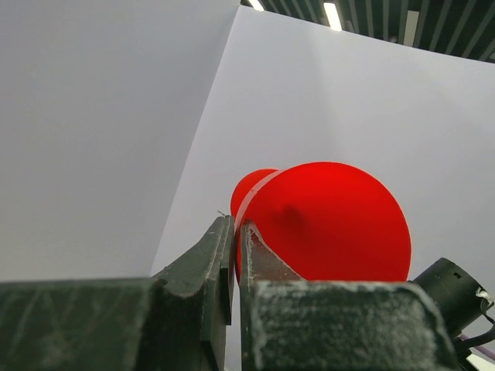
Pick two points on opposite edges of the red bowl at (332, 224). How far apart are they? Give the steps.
Real size ≈ 7.7 cm
Edge pixels: (242, 220), (406, 222)
Size in the image = sqrt((406 - 242)^2 + (222 - 220)^2) = 164 px
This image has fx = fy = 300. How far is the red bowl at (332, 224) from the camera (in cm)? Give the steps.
Depth = focal length * real size / size in the image = 300 * 7.7 / 164 = 14.1 cm
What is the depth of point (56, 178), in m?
0.584
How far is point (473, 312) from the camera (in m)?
0.262
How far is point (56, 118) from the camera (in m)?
0.540
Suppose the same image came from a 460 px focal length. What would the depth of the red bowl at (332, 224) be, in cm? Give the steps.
Depth = focal length * real size / size in the image = 460 * 7.7 / 164 = 21.6 cm
